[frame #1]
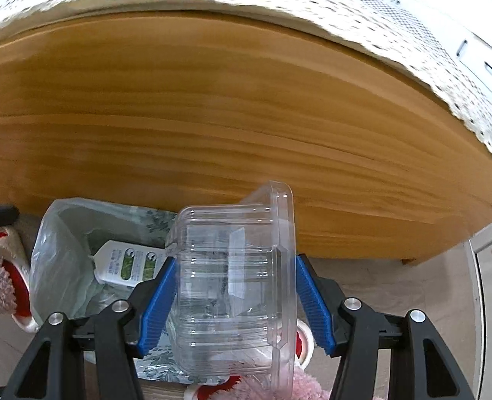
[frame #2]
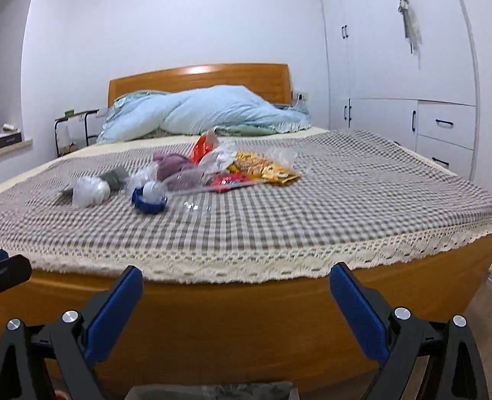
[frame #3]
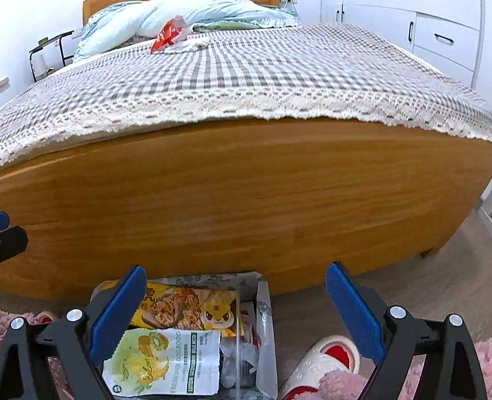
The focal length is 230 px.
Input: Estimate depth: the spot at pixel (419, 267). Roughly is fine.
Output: ~52 cm.
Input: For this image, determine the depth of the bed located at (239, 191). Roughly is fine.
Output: ~22 cm.
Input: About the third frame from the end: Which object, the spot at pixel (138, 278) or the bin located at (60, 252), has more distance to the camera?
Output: The spot at pixel (138, 278).
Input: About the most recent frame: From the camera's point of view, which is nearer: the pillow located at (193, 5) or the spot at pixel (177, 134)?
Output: The spot at pixel (177, 134).
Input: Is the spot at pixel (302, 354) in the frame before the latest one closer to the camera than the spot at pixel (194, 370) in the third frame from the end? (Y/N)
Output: N.
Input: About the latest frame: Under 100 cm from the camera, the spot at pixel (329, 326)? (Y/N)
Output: Y.
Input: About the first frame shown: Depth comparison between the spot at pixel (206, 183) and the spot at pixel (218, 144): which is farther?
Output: The spot at pixel (206, 183).
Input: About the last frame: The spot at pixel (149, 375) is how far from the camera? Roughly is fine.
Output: ~25 cm.
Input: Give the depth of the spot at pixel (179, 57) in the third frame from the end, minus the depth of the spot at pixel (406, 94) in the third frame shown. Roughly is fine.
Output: -7 cm.
